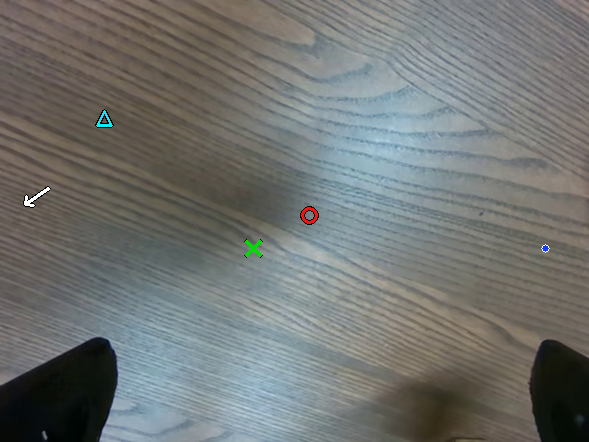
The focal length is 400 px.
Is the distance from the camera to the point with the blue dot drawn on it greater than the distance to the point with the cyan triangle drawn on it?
yes
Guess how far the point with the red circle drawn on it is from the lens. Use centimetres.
about 27.2 cm
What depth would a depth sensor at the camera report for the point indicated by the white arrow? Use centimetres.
about 25.6 cm
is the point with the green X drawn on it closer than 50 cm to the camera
yes
